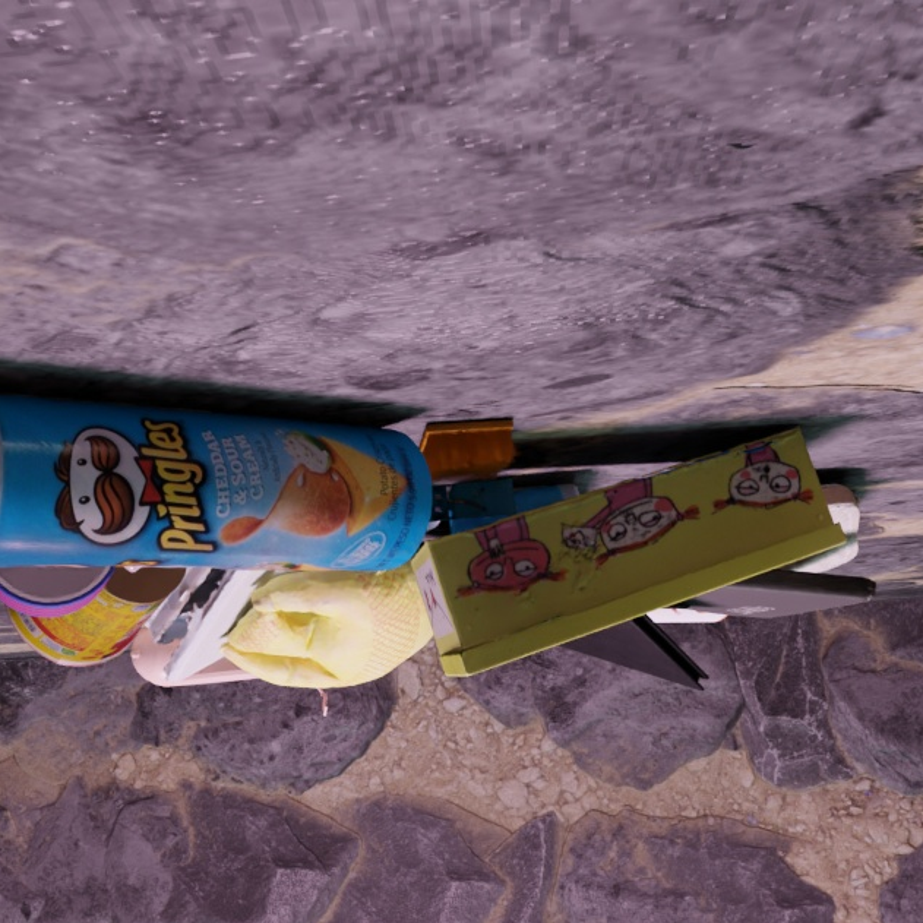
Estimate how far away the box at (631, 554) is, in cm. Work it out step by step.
Endpoints: (428, 614), (828, 491)
Real size: about 23.9 cm
Size in the image = sqrt((828 - 428)^2 + (614 - 491)^2) = 418 px
Focal length: about 1340 px
Distance from the camera = focal length * real size / size in the image = 1340 * 23.9 / 418 = 76.6 cm
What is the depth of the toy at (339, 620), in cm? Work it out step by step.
Endpoints: (223, 644), (432, 634)
Real size: about 13.7 cm
Size in the image = sqrt((432 - 223)^2 + (644 - 634)^2) = 209 px
Distance from the camera = focal length * real size / size in the image = 1340 * 13.7 / 209 = 87.8 cm
